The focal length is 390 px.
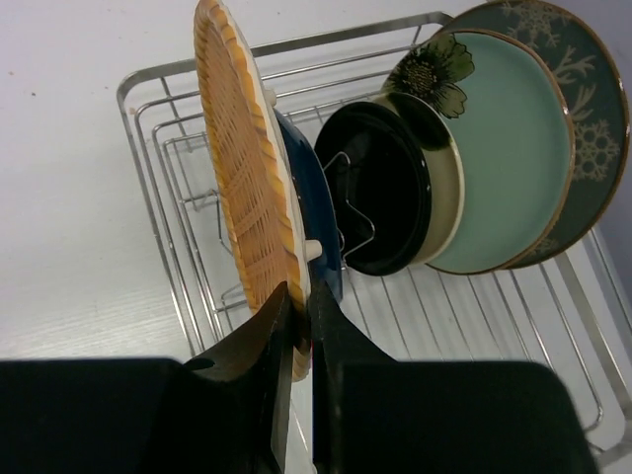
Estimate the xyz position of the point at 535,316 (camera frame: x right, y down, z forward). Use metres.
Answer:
(0.242, 0.085, 0.430)

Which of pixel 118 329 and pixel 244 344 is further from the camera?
pixel 118 329

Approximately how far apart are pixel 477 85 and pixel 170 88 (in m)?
0.307

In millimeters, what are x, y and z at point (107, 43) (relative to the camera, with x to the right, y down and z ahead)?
(-226, -210, 414)

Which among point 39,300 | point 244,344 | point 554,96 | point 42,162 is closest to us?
point 244,344

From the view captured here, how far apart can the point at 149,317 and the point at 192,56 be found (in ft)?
0.930

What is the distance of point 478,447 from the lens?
0.030m

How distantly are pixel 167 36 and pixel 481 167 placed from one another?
361 mm

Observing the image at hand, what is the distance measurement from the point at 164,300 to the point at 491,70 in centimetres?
34.0

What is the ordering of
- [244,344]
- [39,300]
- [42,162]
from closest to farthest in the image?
[244,344] → [39,300] → [42,162]

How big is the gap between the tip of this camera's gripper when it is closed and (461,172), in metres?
0.187

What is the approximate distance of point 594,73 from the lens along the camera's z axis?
9.82 inches

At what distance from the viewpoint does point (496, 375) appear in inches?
1.34

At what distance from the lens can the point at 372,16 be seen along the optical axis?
1.580ft

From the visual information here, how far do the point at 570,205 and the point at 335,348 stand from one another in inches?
10.07

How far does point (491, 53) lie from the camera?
11.20 inches

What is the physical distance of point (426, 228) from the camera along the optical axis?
291mm

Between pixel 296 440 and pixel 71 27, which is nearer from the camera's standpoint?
pixel 296 440

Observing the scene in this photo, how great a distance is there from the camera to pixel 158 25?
0.429 m

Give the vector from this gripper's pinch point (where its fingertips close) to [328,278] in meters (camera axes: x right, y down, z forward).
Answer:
(0.013, 0.009, 0.134)

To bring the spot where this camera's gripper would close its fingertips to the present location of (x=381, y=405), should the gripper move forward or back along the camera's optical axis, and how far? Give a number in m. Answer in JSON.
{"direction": "back", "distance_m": 0.116}

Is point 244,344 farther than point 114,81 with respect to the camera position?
No

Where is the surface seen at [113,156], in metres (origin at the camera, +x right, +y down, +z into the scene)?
(-0.206, -0.084, 0.388)

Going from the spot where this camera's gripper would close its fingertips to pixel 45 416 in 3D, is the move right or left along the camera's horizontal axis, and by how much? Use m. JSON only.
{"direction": "left", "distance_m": 0.017}

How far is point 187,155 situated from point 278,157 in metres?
0.324

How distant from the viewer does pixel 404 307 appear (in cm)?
40.6

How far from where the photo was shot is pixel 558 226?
0.273m
